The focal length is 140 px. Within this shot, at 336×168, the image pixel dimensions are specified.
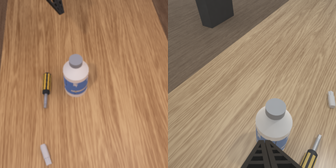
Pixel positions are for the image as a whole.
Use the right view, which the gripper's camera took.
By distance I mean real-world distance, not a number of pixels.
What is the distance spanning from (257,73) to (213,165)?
26.8 cm

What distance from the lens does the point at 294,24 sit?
661 mm

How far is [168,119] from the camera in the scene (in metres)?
0.347

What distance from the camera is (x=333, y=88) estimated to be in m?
0.391

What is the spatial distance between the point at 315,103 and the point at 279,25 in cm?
43.9

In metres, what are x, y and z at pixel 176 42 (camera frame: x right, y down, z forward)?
(-1.050, -0.583, 2.037)

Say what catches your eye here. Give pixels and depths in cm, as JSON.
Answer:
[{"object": "bottle", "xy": [274, 123], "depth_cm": 21.2}, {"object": "screwdriver", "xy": [311, 155], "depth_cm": 26.0}, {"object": "plug", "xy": [331, 99], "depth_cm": 35.0}]

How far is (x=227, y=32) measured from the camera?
2174 millimetres

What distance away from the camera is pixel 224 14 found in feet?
7.848

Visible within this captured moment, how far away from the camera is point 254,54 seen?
1.679ft

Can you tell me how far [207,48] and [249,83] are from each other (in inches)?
65.55

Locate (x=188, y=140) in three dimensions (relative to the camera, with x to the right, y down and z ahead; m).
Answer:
(-0.134, 0.119, 0.310)

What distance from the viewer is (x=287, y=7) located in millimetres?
808

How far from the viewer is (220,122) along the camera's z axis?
13.18 inches

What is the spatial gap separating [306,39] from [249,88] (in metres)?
0.333
